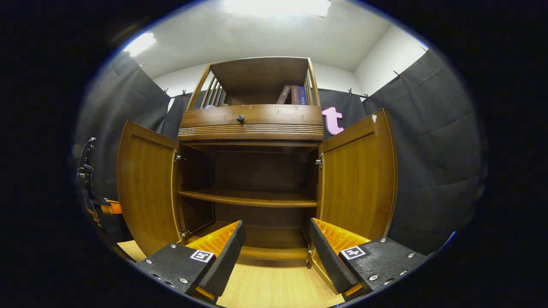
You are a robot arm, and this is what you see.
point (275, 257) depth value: 17.2 inches.
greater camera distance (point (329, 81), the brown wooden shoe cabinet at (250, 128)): Point (329, 81).
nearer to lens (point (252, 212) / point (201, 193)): Point (201, 193).
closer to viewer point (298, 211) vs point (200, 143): Point (200, 143).
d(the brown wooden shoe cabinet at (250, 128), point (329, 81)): 86.3 inches.
